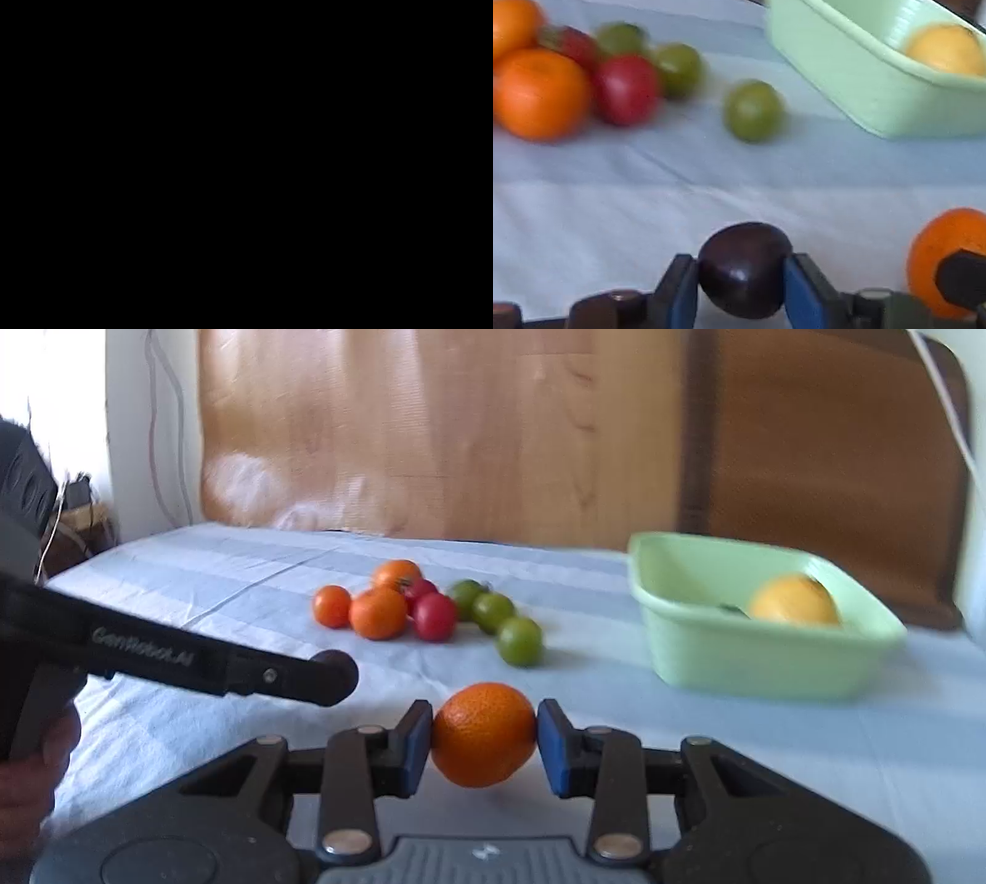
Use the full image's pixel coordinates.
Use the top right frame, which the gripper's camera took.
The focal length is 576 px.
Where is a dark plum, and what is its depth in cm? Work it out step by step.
Position in the image: (744, 281)
Endpoints: (734, 315), (751, 222)
Apparent span = √((751 − 734)² + (315 − 222)²) = 95 px
Real span ≈ 2.6 cm
Distance = focal length × real span / apparent span = 576 × 2.6 / 95 = 15.8 cm
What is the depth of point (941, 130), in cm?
33.7
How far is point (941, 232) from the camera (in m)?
0.187
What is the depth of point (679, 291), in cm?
12.5
